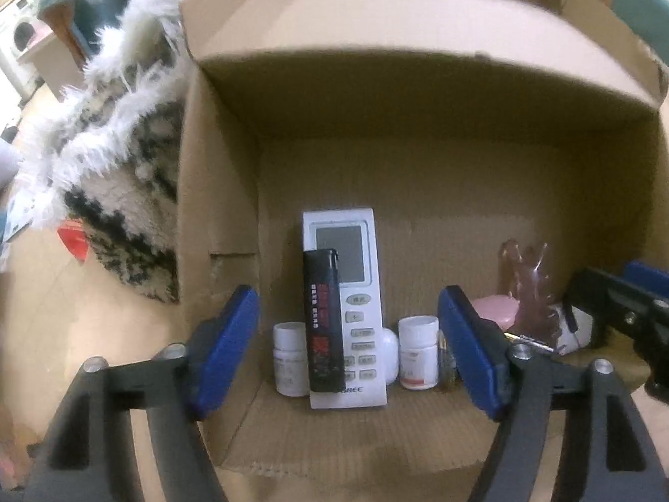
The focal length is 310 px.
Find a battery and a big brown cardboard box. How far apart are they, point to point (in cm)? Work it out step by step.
Battery: at (322, 289), depth ≈ 16.3 cm
Big brown cardboard box: at (452, 88), depth ≈ 14.1 cm
Difference in the image plane ≈ 12.4 cm
Depth difference = 16.3 - 14.1 = 2.2 cm
Distance = √(difference in the image plane² + depth difference²) = √(12.4² + 2.2²) = 12.6 cm
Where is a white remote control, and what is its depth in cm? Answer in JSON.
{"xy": [347, 230], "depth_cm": 18.8}
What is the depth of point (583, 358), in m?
0.168
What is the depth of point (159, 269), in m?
0.202
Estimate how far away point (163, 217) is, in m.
0.175
